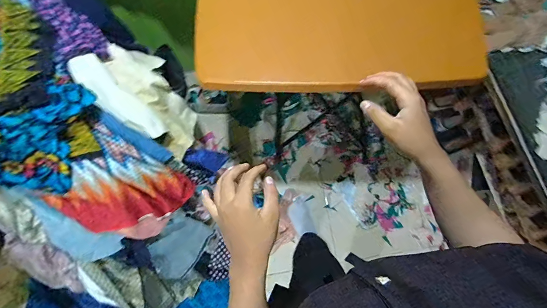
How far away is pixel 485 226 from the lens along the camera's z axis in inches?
14.02

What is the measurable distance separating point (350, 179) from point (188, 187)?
761mm

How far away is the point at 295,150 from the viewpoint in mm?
1480

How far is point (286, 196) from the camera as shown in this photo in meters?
1.415

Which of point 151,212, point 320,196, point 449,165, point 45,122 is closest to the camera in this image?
point 449,165

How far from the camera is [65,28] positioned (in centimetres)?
84.8

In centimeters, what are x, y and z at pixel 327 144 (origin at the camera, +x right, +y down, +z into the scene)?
(26.1, -4.2, 147.2)

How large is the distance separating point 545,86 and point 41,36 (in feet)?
4.211

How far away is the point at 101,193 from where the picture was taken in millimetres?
833

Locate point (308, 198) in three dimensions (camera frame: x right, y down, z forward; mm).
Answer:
(165, 205, 1412)

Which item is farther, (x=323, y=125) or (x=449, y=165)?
(x=323, y=125)

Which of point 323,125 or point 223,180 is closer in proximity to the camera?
point 223,180

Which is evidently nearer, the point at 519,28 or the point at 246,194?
the point at 246,194

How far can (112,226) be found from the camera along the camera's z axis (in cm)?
88.4

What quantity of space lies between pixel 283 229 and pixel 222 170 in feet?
1.256

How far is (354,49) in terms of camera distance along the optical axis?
3.852ft

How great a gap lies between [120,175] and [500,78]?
105.6 cm

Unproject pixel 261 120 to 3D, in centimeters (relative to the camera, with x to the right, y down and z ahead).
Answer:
(-5.6, -16.8, 156.6)

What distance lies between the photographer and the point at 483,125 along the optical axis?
1.040m

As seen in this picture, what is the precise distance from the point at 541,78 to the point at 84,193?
48.73 inches

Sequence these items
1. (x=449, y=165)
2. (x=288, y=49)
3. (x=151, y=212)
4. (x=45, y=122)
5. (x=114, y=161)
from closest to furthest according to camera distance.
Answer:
(x=449, y=165) → (x=45, y=122) → (x=114, y=161) → (x=151, y=212) → (x=288, y=49)

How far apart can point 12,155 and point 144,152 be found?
273 millimetres

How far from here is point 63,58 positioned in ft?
2.621
